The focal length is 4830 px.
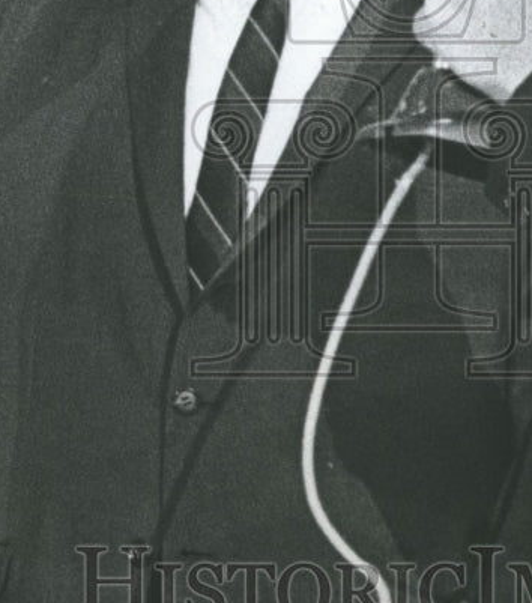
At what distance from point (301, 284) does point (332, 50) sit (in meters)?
0.37

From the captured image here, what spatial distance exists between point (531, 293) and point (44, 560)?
83cm

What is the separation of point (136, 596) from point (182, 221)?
1.87 feet

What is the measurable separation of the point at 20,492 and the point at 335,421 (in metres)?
0.49

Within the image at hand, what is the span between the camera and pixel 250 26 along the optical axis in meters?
7.42

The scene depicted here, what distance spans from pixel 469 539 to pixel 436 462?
12 centimetres

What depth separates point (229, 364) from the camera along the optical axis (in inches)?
286

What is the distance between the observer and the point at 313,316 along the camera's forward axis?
23.9 feet

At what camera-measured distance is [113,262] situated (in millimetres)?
7326

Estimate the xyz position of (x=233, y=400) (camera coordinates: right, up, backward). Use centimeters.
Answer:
(-5, -15, -724)

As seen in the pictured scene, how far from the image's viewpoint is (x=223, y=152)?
7.35 m

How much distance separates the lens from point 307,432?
7.22 metres

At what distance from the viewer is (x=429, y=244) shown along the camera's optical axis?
287 inches

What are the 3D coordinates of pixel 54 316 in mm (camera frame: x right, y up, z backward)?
(-319, -23, -7318)

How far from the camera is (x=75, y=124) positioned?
24.4ft

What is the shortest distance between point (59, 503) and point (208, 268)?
418mm

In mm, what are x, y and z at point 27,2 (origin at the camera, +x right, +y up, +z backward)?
(-368, 461, -7450)

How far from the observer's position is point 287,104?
24.1 feet
